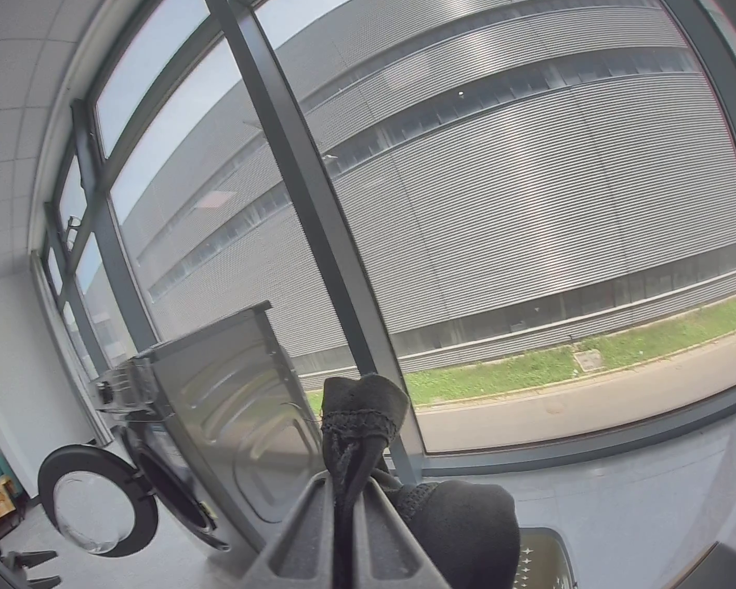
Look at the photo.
Prompt: Tell which is farther away: the spot at pixel column 101, row 339 or the spot at pixel column 200, row 228.
Response: spot at pixel column 101, row 339

Prompt: Distance from camera to the spot at pixel column 192, row 264: does it exceed 80 cm? Reply YES or NO.
Response: YES

Prompt: is the spot at pixel column 257, row 405 further away than 80 cm from cam
Reply YES or NO.
Response: NO

Prompt: Figure out the depth difference between the spot at pixel column 471, row 433 and the closer spot at pixel column 576, row 327
Answer in cm. Digits only.
Response: 19.0

Prompt: So how far away from us is the spot at pixel column 194, row 468 in this picture? Answer in cm. Digits only.
Response: 37.5

